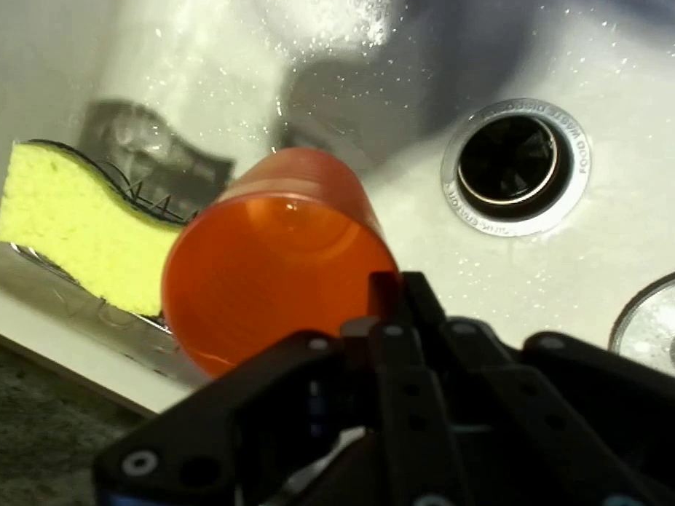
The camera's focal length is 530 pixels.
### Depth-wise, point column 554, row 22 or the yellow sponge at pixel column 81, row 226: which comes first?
the yellow sponge at pixel column 81, row 226

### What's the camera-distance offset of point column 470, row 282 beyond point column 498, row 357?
14.5 inches

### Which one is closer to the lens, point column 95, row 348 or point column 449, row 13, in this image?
point column 95, row 348

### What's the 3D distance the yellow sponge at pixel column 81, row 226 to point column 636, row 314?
17.5 inches

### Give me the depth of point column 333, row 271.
9.0 inches

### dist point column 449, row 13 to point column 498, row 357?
13.8 inches

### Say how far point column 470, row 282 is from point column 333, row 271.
11.2 inches

